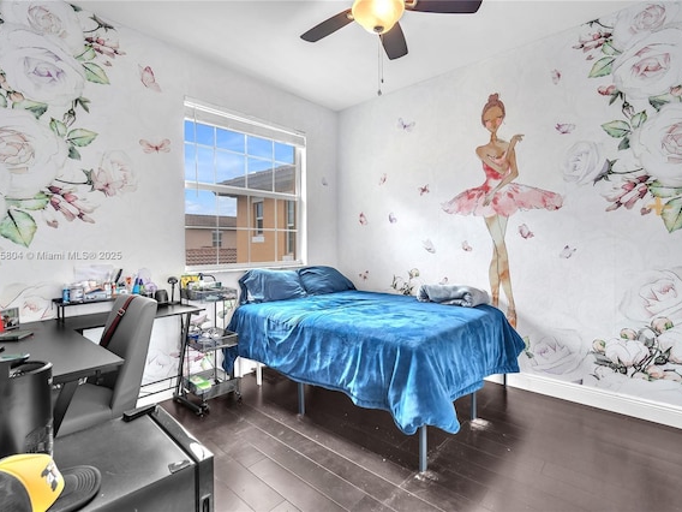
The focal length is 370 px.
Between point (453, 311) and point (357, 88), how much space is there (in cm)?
253

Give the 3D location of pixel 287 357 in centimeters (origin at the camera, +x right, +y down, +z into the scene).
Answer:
(-39, 74, 269)

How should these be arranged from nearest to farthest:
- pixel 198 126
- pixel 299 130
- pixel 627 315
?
pixel 627 315
pixel 198 126
pixel 299 130

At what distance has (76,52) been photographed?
101 inches

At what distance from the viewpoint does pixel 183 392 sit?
116 inches

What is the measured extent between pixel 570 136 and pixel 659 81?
59 cm

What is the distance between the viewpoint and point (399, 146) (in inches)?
153

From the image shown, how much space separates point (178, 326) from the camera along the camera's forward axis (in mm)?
3095

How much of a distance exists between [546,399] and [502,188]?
1.77 meters

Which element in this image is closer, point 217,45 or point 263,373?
point 217,45

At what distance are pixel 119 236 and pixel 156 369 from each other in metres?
1.08

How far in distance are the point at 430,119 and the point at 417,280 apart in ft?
5.32

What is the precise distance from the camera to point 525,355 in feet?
10.0

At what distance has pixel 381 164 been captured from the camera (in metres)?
4.07

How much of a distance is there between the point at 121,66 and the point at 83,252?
1.40 meters

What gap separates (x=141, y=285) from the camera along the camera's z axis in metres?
2.80

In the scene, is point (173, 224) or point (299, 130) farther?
point (299, 130)

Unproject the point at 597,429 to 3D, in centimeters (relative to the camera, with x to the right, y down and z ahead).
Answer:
(170, 115, 237)

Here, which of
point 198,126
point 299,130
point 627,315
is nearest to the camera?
point 627,315

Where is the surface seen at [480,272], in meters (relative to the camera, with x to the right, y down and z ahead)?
(1.28, 0.15, 3.30)

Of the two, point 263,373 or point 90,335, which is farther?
point 263,373

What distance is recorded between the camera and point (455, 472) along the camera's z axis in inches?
76.8

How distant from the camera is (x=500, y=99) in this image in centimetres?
314
